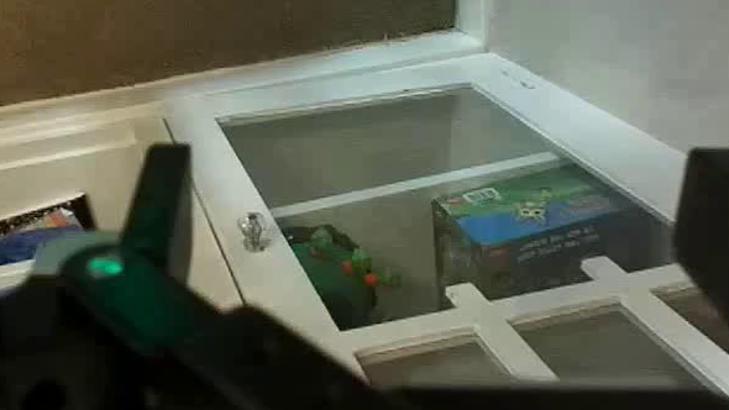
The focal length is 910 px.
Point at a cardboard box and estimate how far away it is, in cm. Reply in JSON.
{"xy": [519, 229], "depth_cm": 98.9}
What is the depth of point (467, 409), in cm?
9.3
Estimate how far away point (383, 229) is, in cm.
107.8
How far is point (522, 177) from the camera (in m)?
1.088
